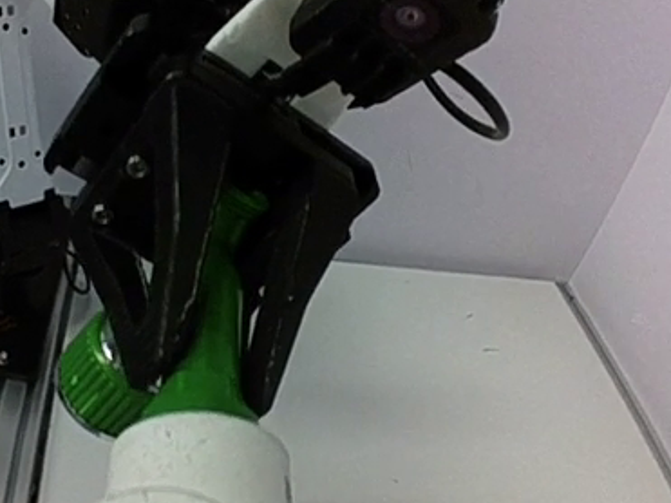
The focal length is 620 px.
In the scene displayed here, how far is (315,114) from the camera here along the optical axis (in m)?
0.202

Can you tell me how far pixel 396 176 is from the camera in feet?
2.679

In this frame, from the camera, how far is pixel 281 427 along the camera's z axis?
602mm

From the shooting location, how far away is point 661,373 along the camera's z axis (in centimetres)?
78.3

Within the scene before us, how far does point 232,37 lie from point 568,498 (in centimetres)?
62.7

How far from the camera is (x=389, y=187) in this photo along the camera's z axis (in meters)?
0.828

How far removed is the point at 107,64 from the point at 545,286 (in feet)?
2.880

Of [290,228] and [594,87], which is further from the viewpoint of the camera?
[594,87]

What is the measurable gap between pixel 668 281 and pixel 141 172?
0.823 metres

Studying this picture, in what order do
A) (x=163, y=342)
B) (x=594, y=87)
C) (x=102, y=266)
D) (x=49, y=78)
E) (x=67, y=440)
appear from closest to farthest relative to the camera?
1. (x=163, y=342)
2. (x=102, y=266)
3. (x=67, y=440)
4. (x=49, y=78)
5. (x=594, y=87)

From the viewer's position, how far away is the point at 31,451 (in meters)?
0.482

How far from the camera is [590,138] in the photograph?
85.3cm

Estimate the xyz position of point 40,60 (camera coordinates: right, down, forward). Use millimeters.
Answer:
(-320, -211, 609)

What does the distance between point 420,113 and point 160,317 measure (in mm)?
673

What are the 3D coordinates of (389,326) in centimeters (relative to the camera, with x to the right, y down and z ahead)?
(6.8, 9.3, 77.3)

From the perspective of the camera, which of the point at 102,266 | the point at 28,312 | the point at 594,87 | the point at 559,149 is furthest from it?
the point at 559,149

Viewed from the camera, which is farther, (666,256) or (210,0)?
(666,256)

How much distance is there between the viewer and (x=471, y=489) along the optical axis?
60.1 centimetres

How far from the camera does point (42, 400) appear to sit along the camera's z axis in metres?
0.528

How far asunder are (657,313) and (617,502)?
0.959 feet

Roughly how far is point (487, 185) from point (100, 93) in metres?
0.744

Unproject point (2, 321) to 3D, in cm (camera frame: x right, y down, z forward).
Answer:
(-33.4, 7.3, 56.6)

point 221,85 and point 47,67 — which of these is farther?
point 47,67
